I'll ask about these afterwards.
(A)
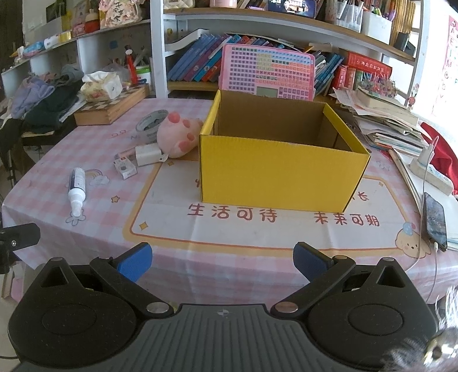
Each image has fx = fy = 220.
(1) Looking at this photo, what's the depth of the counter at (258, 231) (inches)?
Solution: roughly 12.2 in
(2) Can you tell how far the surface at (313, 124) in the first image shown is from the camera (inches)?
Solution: roughly 18.0 in
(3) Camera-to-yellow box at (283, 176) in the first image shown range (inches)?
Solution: roughly 11.9 in
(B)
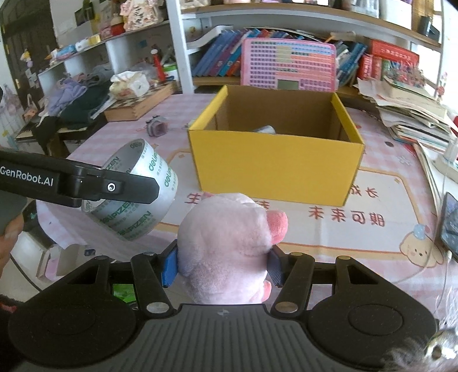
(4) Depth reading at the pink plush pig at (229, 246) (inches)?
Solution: roughly 4.4 in
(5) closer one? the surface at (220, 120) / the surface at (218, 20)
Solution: the surface at (220, 120)
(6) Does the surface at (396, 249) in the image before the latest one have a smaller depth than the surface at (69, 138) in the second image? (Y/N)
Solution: Y
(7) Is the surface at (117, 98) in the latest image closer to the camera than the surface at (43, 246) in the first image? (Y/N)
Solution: N
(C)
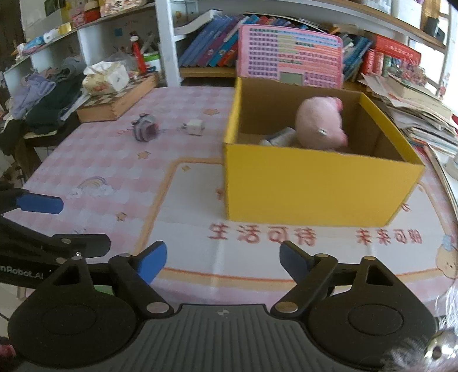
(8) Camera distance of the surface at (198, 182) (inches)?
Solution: roughly 13.1 in
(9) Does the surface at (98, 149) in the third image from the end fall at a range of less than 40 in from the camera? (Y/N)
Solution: Y
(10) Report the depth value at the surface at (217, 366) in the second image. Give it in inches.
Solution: roughly 1.4 in
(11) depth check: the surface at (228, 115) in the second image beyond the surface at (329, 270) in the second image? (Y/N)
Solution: Y
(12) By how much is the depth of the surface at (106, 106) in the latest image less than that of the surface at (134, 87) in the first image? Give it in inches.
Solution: 8.9 in
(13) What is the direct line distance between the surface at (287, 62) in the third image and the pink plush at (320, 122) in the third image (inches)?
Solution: roughly 15.6 in
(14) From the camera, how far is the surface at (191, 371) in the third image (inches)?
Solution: roughly 1.3 in
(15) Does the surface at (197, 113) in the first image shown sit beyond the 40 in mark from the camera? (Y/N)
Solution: N
